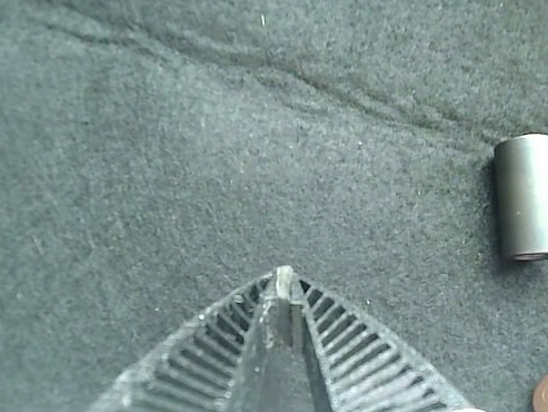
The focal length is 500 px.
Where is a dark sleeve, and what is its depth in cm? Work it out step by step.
Position in the image: (531, 196)
Endpoints: (519, 136), (535, 259)
Size in the image = √((535 − 519)² + (259 − 136)²) = 124 px
True size ≈ 3.3 cm
Distance from the camera = focal length × true size / size in the image = 500 × 3.3 / 124 = 13.3 cm
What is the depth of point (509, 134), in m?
0.151
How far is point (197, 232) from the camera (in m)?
0.131
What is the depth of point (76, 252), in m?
0.126
